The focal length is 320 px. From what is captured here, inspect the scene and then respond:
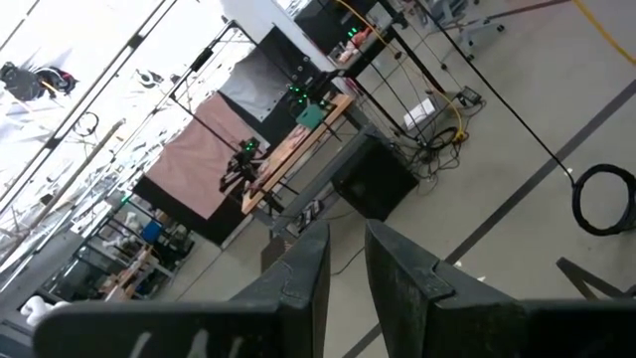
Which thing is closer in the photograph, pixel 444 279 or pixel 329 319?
pixel 444 279

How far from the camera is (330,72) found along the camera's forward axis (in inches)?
108.32

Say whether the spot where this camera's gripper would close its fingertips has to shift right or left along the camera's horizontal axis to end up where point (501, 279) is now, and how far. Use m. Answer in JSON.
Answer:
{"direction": "right", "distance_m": 0.835}

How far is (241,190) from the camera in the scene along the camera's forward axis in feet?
9.55

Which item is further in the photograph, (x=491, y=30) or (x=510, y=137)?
(x=491, y=30)

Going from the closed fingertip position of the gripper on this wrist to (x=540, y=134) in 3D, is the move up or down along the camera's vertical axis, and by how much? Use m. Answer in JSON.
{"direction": "up", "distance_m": 0.302}

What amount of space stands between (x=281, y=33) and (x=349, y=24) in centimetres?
93.6

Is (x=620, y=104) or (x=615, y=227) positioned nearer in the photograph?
(x=615, y=227)

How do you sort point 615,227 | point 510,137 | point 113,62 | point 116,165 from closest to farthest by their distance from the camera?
point 615,227, point 510,137, point 113,62, point 116,165

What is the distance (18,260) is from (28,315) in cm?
214.2

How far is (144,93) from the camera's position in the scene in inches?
138.86

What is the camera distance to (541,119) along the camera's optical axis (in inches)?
77.67

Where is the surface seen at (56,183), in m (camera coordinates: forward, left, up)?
(3.776, 3.140, -0.015)

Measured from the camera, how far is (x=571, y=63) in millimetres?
2094

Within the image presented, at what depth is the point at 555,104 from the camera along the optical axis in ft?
6.44

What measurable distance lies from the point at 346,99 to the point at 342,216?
110.4 cm

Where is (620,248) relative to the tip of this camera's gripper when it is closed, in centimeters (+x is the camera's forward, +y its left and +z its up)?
(111.9, -114.8, -23.5)

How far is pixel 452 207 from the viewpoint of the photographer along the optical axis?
2.04m

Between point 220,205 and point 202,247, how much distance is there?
3.026 feet

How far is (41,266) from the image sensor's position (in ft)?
13.23

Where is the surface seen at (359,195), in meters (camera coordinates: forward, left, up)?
(2.394, -0.287, -0.098)

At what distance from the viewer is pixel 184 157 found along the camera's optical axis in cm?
417.7

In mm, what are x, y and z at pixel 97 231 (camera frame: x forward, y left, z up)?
(4143, 2897, -637)

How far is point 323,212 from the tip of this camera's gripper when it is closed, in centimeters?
276.3

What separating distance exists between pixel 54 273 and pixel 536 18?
6.08 m

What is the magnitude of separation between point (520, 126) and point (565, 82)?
386 mm

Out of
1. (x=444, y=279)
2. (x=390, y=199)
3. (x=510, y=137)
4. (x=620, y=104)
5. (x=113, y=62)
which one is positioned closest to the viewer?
(x=444, y=279)
